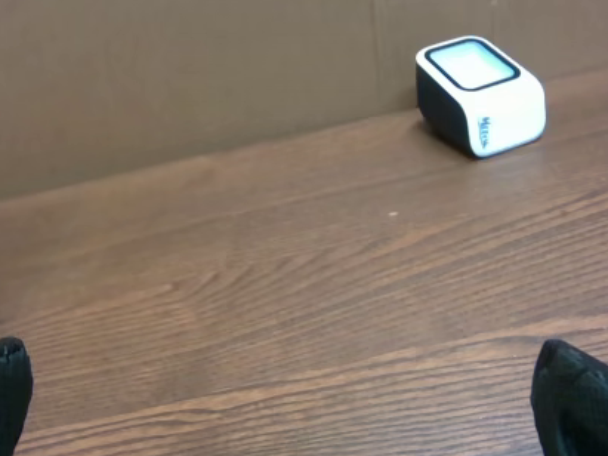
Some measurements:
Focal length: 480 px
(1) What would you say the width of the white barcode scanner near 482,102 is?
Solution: 113 mm
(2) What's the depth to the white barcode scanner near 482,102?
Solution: 455 mm
